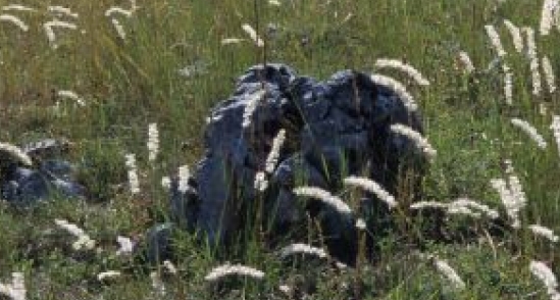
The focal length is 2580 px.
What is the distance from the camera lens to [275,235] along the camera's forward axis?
10951 millimetres

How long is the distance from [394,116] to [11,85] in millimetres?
4616

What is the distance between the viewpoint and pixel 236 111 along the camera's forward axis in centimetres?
1122

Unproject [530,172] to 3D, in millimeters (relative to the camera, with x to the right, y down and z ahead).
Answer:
(1031, 95, 10595)

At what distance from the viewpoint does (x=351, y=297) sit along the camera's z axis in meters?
10.00

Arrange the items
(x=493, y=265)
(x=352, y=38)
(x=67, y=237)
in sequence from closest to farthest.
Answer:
(x=493, y=265)
(x=67, y=237)
(x=352, y=38)

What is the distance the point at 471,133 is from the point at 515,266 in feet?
8.67

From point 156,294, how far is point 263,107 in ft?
5.89

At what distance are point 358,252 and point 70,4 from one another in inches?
338

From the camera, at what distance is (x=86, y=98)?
48.5 ft

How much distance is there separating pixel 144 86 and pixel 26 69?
5.03ft

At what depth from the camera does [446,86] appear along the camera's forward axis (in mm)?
13448

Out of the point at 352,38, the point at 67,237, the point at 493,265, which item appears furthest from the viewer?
the point at 352,38

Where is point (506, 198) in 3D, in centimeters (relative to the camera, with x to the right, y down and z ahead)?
(65, 14, 736)

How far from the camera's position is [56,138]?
14.1 m

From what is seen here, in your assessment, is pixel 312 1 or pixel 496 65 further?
pixel 312 1

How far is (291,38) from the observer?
15.0 meters

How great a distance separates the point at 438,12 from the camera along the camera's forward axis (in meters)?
15.5

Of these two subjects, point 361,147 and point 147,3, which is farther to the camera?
point 147,3

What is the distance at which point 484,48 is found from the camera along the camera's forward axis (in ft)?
46.3

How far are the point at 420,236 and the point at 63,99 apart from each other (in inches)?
194

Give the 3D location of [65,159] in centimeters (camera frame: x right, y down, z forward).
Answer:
(-111, 5, 1345)

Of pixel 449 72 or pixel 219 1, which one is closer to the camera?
pixel 449 72
